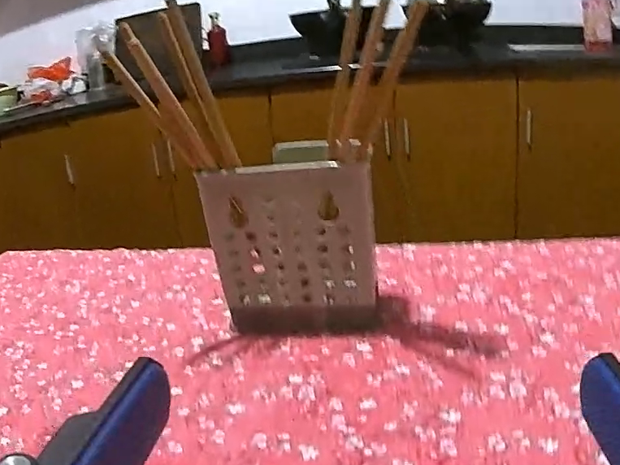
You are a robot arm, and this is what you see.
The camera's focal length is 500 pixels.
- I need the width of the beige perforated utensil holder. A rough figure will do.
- 0.13 m
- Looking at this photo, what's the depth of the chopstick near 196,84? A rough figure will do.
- 0.33 m
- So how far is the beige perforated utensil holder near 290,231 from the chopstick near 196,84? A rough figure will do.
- 0.13 m
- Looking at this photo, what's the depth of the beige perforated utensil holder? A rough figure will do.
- 0.38 m
